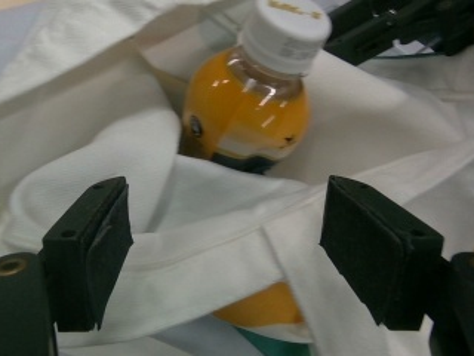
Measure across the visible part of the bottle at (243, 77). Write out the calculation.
Actual span ≈ 4.8 cm
Edges: (200, 67), (306, 92)
Span in pixels = √((306 - 200)² + (92 - 67)²) = 109 px
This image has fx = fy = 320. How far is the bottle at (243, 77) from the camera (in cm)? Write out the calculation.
Distance = focal length × actual span / span in pixels = 320 × 4.8 / 109 = 14.1 cm
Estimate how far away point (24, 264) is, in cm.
6.6
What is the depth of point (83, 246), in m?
0.068
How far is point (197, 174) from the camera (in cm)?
15.2
